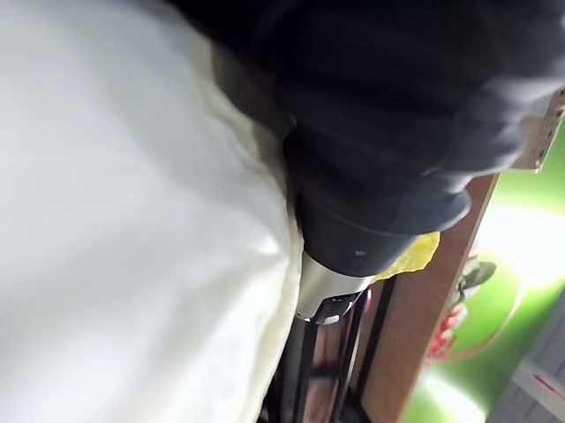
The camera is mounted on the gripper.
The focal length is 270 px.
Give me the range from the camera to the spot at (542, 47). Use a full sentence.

The spot at (542, 47) has a depth from the camera of 0.039 m.

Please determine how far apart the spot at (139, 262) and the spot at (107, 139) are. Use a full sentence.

The distance of the spot at (139, 262) from the spot at (107, 139) is about 0.030 m.

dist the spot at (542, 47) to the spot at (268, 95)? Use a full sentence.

The vector from the spot at (542, 47) to the spot at (268, 95) has a length of 0.062 m.

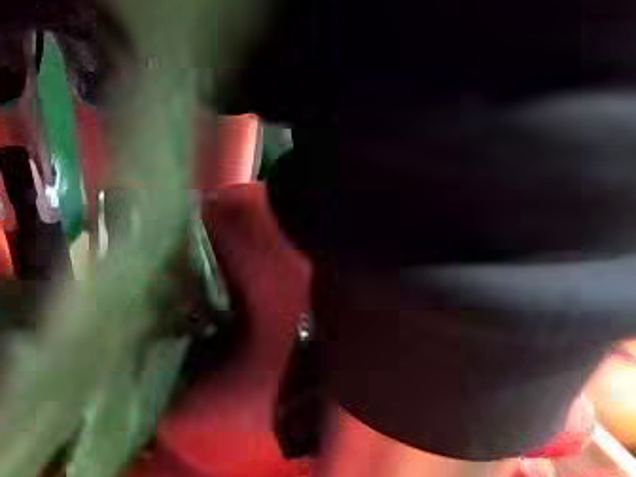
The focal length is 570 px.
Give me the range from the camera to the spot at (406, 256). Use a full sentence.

The spot at (406, 256) has a depth from the camera of 0.051 m.

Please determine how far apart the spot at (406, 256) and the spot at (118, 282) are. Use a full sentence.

The distance of the spot at (406, 256) from the spot at (118, 282) is about 0.041 m.

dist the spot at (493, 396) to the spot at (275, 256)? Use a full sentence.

The vector from the spot at (493, 396) to the spot at (275, 256) has a length of 0.037 m.

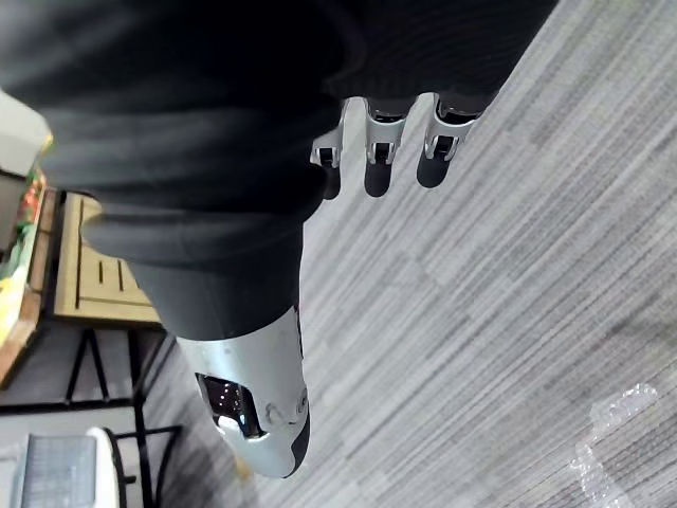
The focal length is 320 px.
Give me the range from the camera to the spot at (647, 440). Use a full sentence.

The spot at (647, 440) has a depth from the camera of 0.446 m.

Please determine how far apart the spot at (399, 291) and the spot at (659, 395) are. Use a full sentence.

The distance of the spot at (399, 291) from the spot at (659, 395) is about 0.469 m.

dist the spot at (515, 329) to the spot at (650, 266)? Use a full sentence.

The vector from the spot at (515, 329) to the spot at (650, 266) has a length of 0.218 m.

